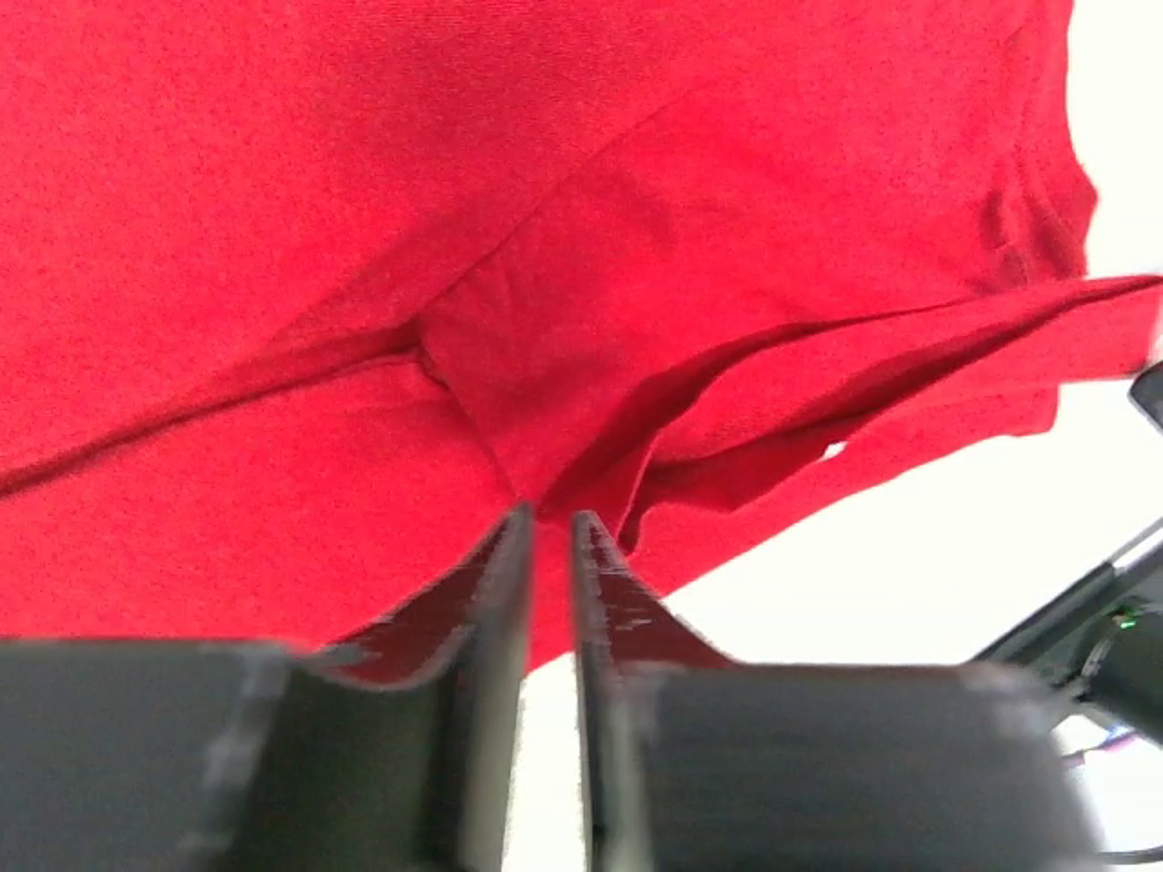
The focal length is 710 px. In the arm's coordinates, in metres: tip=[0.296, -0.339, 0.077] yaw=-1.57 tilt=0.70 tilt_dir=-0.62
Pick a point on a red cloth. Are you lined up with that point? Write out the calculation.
Red cloth: at (366, 273)
Where the gripper would land, going straight down: (470, 445)
Offset right in the image ≈ -0.025 m
Offset up in the image ≈ 0.048 m
Image right, in the arm's axes = (cos(yaw), sin(yaw)) = (cos(-1.57), sin(-1.57)) = (0.001, -1.000)
Image up, in the arm's axes = (-sin(yaw), cos(yaw)) = (1.000, 0.001)
Move = offset right × image right + offset up × image up = -0.025 × (0.001, -1.000) + 0.048 × (1.000, 0.001) = (0.048, 0.025) m
Goal = tip + move = (0.296, -0.339) + (0.048, 0.025) = (0.344, -0.314) m
Distance to move = √(0.048² + 0.025²) = 0.054 m
Lined up (within 0.02 m)? 0.054 ≥ 0.02, so no
